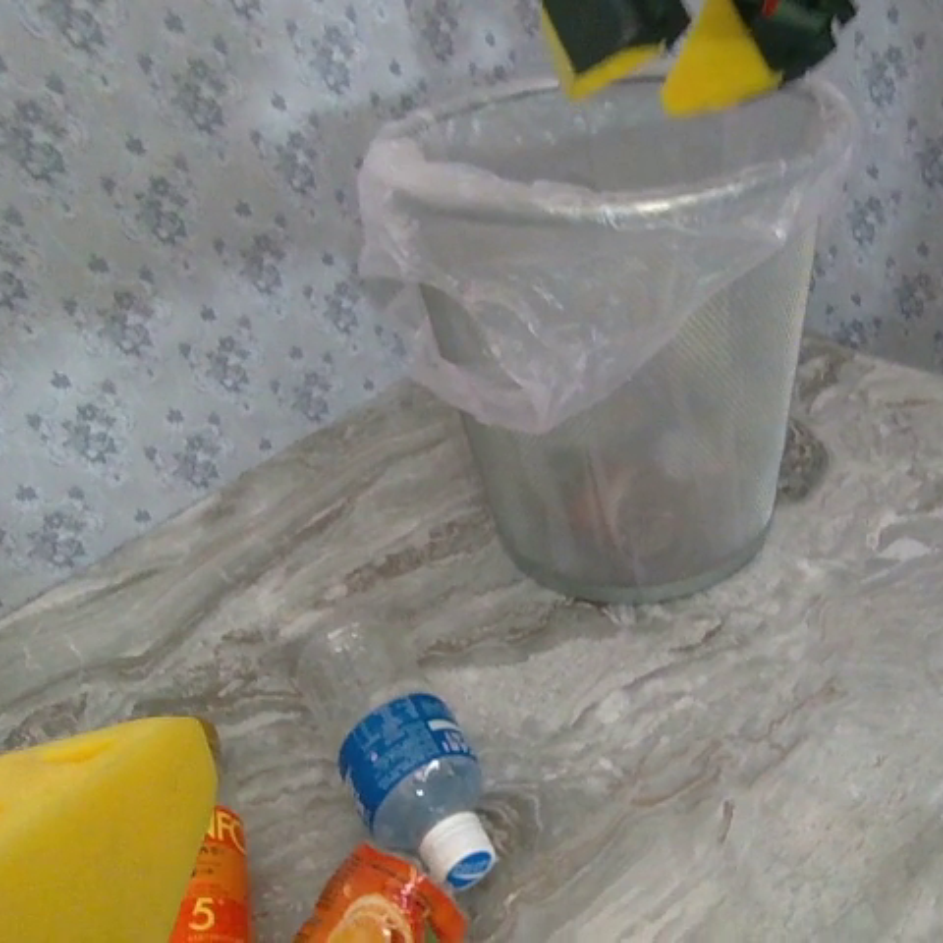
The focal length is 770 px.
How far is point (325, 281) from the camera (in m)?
0.680
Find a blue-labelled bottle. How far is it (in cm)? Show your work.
Position in the image: (409, 767)
Edge pixels: (348, 783), (459, 728)
Size in the image = √((459 - 348)² + (783 - 728)²) = 124 px
Real size ≈ 6.0 cm
Distance from the camera = focal length · real size / size in the image = 770 · 6.0 / 124 = 37.3 cm
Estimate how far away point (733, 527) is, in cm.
50.3
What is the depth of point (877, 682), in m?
0.452
